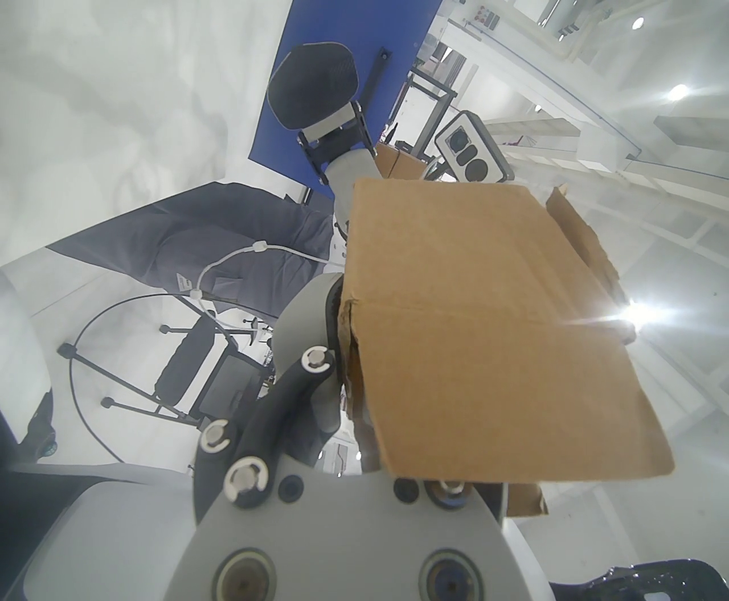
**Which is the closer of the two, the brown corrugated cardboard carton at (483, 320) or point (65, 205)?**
brown corrugated cardboard carton at (483, 320)

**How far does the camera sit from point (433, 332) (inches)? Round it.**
3

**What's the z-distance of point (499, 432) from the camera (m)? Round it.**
0.06

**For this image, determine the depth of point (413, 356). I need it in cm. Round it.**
7

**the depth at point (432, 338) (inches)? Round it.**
3

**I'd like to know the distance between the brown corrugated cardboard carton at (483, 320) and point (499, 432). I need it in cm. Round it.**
3

